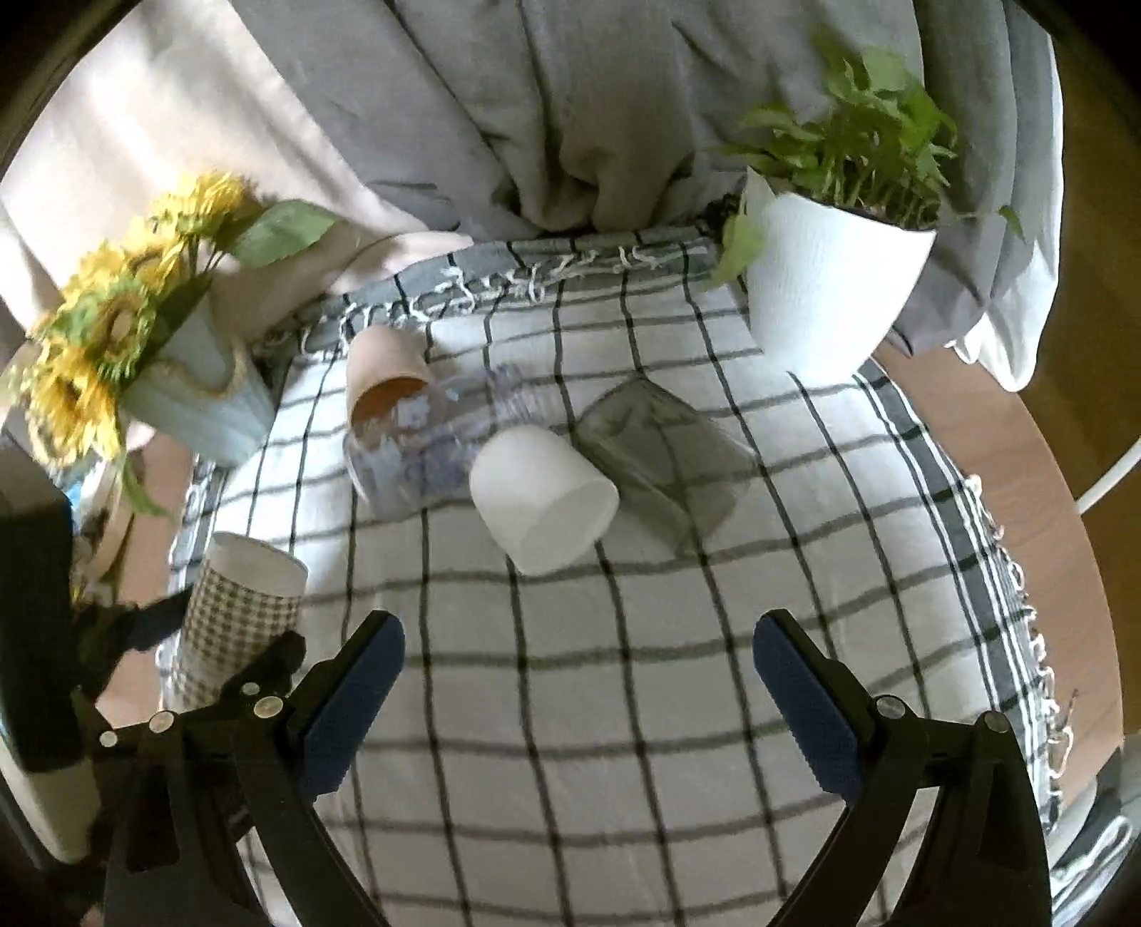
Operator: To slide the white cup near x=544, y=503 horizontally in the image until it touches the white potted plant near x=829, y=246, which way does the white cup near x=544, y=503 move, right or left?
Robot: right
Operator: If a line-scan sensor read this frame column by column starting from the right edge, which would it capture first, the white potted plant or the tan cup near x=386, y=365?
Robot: the white potted plant
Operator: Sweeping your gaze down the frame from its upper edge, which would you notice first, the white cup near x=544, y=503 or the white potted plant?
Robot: the white potted plant
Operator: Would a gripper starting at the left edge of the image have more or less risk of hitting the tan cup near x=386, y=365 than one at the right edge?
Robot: more
